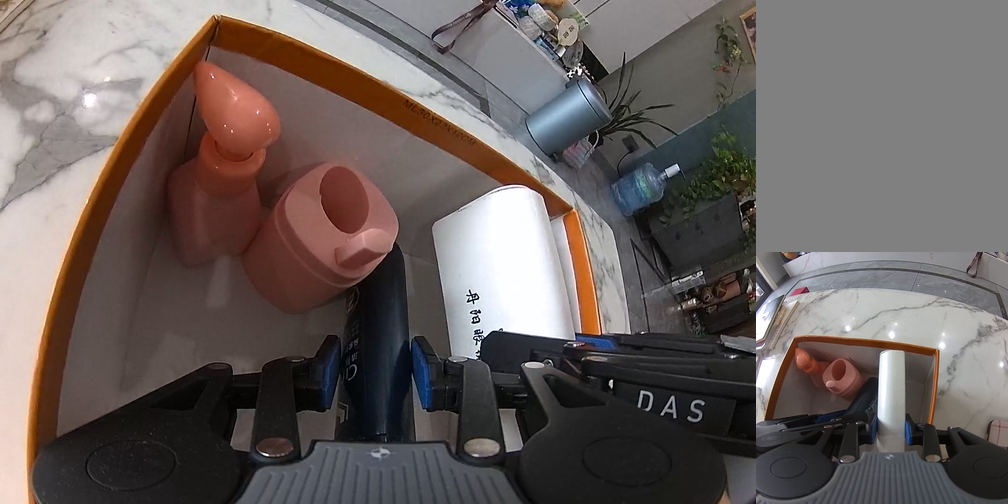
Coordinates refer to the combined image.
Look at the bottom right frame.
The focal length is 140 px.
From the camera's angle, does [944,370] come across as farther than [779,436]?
Yes

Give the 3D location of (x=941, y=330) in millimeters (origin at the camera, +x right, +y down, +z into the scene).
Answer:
(132, -108, 297)

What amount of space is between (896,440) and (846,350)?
0.144 m

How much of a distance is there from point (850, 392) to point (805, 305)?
412 mm

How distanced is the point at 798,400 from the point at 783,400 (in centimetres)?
3.1

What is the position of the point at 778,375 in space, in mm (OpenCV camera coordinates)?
(-158, -5, 182)

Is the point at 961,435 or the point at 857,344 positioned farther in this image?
the point at 857,344

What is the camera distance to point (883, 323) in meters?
0.326

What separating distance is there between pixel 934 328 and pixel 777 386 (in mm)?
327

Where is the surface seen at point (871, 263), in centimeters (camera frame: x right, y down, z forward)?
(-13.0, -121.2, 118.8)

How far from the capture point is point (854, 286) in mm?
1066

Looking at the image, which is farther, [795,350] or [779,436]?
[795,350]

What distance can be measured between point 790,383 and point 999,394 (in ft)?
1.284

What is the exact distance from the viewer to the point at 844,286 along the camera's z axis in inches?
43.22

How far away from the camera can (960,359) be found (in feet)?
0.874

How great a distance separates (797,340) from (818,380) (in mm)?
78

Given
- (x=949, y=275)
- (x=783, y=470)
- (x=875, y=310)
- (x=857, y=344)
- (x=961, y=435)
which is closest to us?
(x=783, y=470)

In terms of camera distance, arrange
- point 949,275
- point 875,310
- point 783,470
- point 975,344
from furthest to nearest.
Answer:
point 949,275 → point 875,310 → point 975,344 → point 783,470

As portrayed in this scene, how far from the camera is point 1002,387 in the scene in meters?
0.229

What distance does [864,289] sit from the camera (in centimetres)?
38.9

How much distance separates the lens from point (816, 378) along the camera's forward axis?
8.89 inches

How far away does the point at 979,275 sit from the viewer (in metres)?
0.899

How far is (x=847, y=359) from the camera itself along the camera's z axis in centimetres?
22.4
